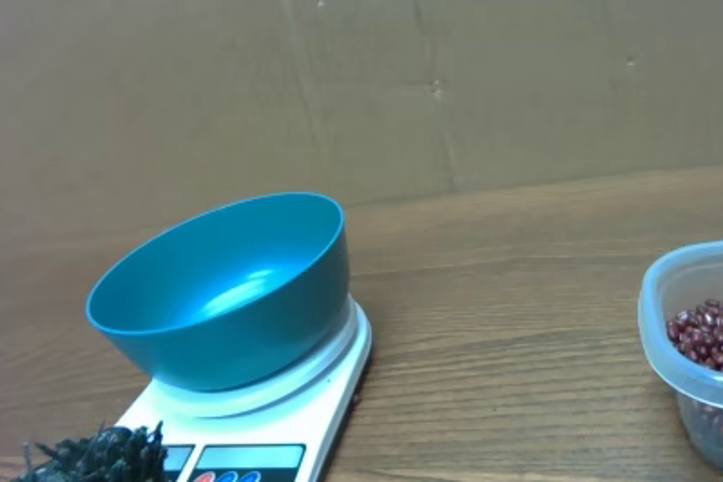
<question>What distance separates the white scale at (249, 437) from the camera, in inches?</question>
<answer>13.4 inches</answer>
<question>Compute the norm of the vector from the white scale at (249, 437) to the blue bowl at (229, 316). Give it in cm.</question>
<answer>7.9 centimeters</answer>
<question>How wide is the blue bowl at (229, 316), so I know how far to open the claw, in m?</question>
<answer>0.138 meters</answer>
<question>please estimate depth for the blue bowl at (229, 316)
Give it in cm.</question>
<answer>31.1 centimeters</answer>
